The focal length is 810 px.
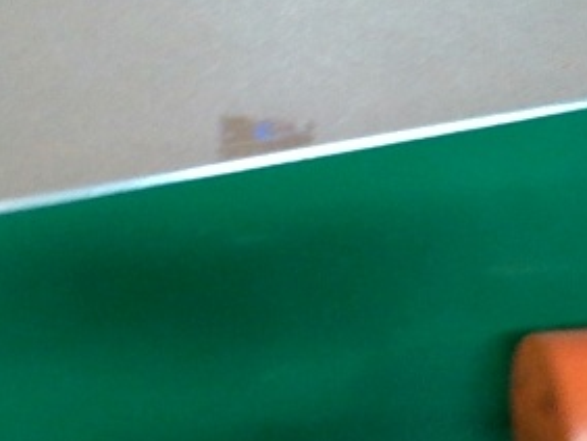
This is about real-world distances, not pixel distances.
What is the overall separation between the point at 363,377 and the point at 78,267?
0.072m

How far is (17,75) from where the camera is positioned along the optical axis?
0.251m

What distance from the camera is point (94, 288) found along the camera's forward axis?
0.616ft

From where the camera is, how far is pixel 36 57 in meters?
0.251

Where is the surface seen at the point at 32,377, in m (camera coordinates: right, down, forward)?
(-0.063, 0.038, 0.190)

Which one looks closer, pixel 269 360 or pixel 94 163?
pixel 269 360

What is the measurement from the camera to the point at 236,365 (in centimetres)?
19.0

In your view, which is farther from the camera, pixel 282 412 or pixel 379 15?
pixel 379 15

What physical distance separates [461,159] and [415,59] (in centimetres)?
7.6

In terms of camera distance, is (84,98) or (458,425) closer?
(458,425)

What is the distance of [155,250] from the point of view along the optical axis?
187 mm

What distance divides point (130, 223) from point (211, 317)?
2.9 centimetres

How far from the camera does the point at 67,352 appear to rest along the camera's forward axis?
0.190 metres

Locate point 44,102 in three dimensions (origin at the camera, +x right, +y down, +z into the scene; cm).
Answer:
(-7.8, -3.7, 25.3)

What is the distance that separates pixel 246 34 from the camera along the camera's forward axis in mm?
251

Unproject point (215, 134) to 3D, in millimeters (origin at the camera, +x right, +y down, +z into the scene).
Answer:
(-25, -27, 254)

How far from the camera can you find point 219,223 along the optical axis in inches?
7.34

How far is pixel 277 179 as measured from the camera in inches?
7.29

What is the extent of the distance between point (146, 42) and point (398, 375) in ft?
0.428

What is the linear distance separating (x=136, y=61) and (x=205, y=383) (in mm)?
111

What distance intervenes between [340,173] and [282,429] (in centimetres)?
6.3
